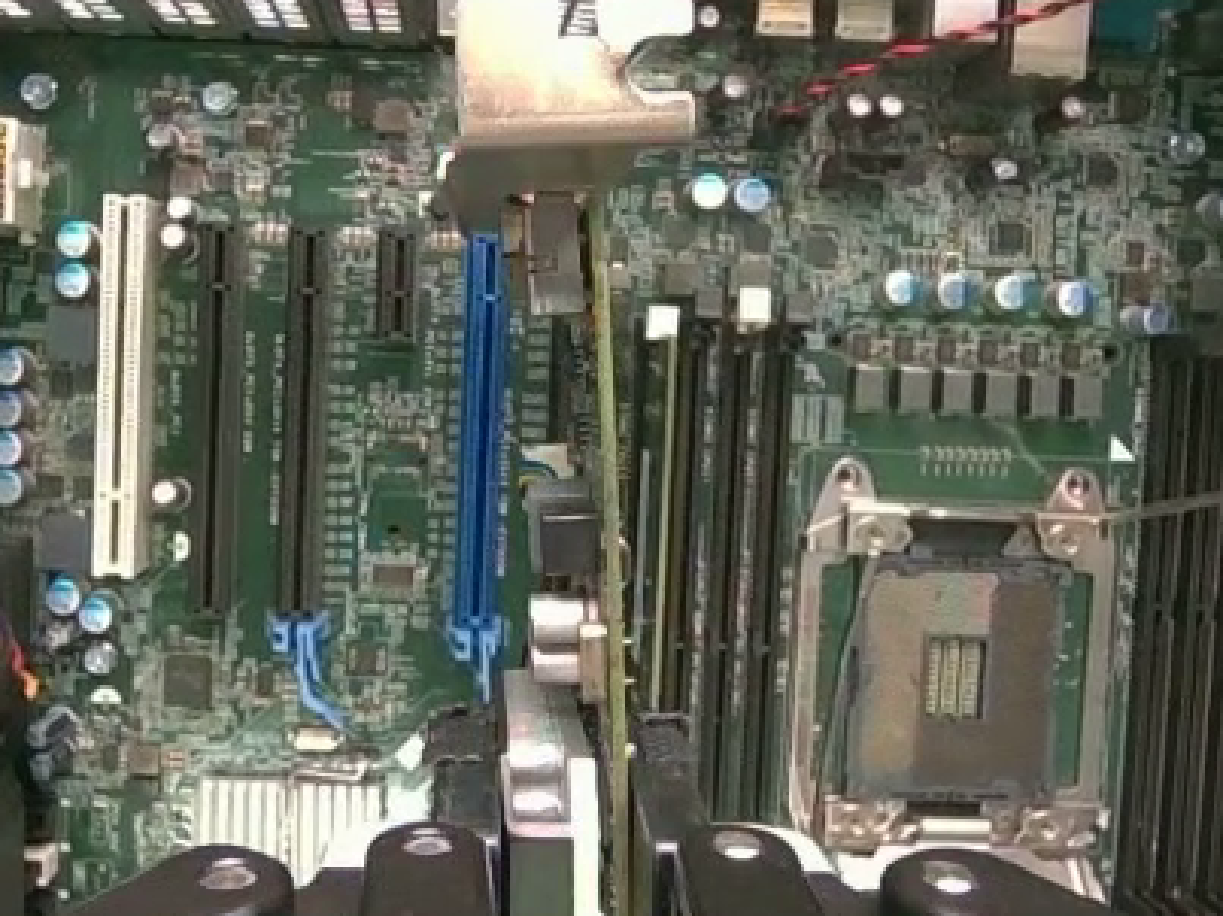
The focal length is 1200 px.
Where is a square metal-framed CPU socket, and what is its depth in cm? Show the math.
Pixel: (942, 665)
Edge pixels: (798, 654), (1110, 666)
Size in the image = sqrt((1110 - 798)^2 + (666 - 654)^2) = 312 px
Real size: about 7.6 cm
Distance = focal length * real size / size in the image = 1200 * 7.6 / 312 = 29.2 cm
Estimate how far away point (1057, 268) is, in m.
0.28
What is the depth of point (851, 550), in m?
0.28
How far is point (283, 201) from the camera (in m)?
0.28
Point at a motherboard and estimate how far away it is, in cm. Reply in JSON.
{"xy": [365, 559], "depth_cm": 28.1}
